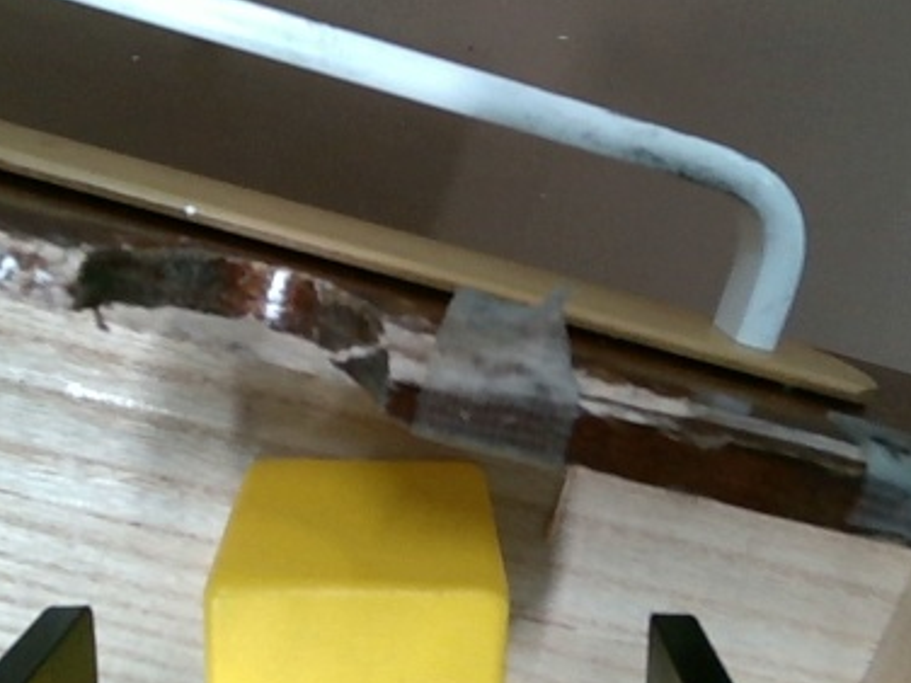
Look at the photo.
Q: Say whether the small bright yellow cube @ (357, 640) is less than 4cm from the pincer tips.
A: Yep.
